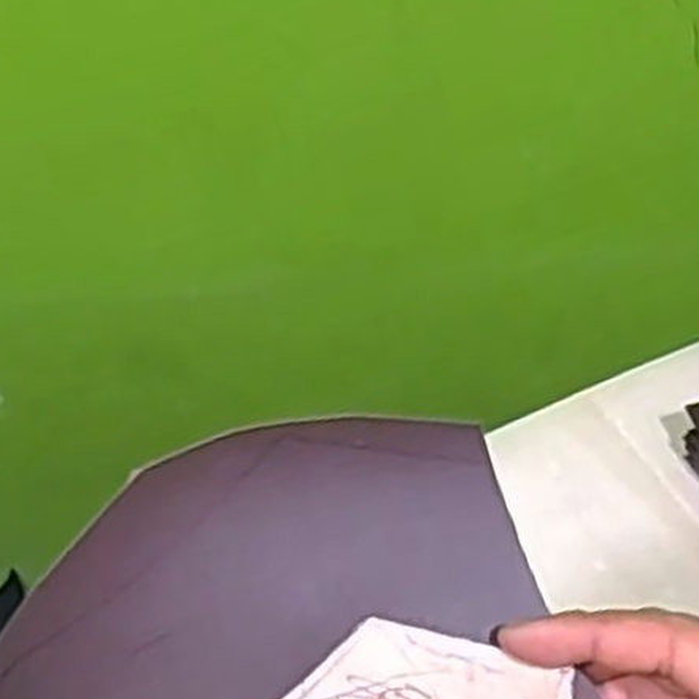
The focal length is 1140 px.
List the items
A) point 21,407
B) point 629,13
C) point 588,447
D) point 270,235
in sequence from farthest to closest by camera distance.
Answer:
point 21,407
point 270,235
point 629,13
point 588,447

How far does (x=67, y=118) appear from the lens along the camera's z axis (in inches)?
40.66

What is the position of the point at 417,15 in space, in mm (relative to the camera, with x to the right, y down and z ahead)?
(59, -294, 1036)

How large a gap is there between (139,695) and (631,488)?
0.642 m

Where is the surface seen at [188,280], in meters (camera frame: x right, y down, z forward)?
(-0.165, -0.070, 1.172)

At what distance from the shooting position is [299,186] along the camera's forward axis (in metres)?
1.108

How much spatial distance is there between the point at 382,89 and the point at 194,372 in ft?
1.243

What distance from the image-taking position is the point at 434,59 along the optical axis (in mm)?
1061

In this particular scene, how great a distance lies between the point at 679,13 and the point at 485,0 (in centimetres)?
17.3

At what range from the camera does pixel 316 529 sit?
1.092 ft

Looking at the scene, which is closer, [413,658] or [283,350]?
[413,658]

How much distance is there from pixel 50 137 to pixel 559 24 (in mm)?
467

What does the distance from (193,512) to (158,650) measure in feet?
0.134

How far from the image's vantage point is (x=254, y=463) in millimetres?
330

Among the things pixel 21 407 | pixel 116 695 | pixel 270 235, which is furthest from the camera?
pixel 21 407

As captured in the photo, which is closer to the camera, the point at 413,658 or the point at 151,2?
the point at 413,658

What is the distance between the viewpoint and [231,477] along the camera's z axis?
32.9 centimetres

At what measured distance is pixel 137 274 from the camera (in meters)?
1.170

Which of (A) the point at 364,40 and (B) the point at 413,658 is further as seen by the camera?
(A) the point at 364,40

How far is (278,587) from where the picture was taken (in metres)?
0.330

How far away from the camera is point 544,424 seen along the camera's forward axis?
93.1 centimetres

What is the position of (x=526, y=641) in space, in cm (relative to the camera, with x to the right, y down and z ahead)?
(5.2, 8.6, 33.1)

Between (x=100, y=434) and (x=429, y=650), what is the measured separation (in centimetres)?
104.2
